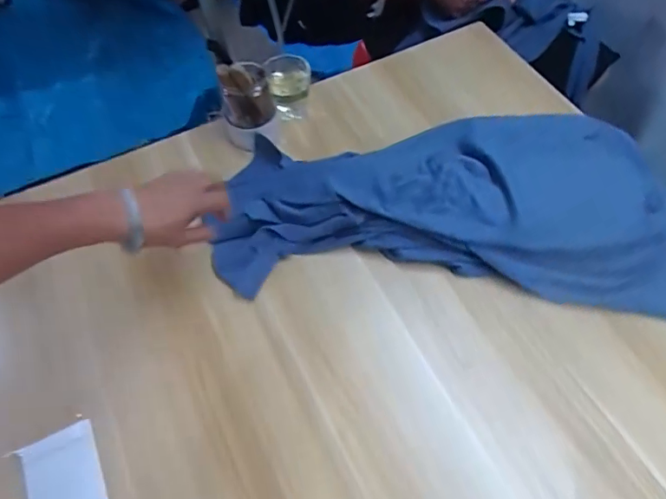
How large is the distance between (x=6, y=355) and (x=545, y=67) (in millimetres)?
1152

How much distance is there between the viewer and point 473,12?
0.968m

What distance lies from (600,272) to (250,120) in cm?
55.6

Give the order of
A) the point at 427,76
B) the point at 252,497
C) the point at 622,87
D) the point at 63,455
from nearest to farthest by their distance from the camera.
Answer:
1. the point at 63,455
2. the point at 252,497
3. the point at 427,76
4. the point at 622,87

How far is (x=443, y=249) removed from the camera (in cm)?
62.9

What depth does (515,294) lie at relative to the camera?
0.620m

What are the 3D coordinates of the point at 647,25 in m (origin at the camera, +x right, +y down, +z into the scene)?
(0.705, -0.502, 1.071)

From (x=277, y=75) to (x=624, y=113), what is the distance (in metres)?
0.923

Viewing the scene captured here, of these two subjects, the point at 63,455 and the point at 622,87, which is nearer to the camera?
the point at 63,455

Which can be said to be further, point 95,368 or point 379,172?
point 379,172

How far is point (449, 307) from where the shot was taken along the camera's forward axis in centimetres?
63.0

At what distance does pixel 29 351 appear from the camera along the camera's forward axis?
56.0cm

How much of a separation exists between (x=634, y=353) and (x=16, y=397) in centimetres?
71.9

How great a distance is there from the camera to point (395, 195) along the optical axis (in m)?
0.632

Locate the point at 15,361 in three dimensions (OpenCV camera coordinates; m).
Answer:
(-0.351, 0.124, 0.556)

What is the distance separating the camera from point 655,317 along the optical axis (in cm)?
58.5

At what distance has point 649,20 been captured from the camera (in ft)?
3.476

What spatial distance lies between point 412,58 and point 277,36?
1.291m

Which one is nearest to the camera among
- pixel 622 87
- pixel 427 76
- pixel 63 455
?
pixel 63 455

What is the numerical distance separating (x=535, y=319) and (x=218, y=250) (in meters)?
0.426

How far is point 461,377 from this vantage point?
602 millimetres

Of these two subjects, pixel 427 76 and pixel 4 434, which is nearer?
pixel 4 434

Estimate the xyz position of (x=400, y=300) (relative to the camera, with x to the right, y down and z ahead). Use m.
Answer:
(0.089, 0.066, 0.639)
